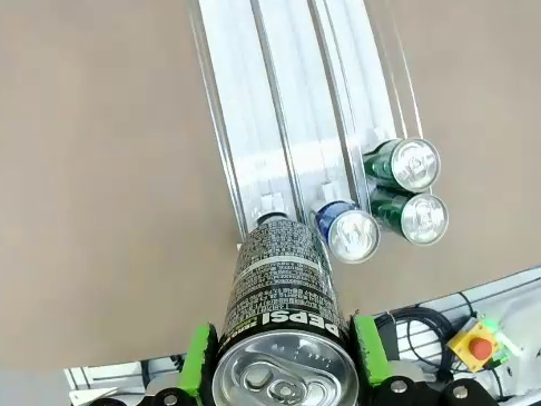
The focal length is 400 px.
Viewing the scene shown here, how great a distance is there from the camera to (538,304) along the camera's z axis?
67.7 cm

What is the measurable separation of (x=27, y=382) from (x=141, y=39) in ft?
4.98

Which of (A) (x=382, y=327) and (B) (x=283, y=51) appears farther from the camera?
(A) (x=382, y=327)

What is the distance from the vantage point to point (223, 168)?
516mm

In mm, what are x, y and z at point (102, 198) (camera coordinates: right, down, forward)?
(-228, -10, 516)

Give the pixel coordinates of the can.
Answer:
[282,317]

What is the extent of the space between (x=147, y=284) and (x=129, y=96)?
258mm

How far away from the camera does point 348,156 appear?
0.51 meters

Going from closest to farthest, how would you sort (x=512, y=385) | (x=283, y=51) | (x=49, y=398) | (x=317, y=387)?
(x=317, y=387)
(x=283, y=51)
(x=512, y=385)
(x=49, y=398)

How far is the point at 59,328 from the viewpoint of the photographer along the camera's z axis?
53.3 centimetres

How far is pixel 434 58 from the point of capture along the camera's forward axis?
19.98 inches

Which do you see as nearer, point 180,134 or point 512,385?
point 180,134

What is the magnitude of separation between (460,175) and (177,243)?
402mm

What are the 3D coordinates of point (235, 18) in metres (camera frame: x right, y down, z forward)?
(-0.044, -0.245, 0.493)

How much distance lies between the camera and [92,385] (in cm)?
69.8

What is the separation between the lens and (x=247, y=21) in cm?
49.4

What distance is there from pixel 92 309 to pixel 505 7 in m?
0.78

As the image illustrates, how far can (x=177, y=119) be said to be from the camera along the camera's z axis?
0.51m
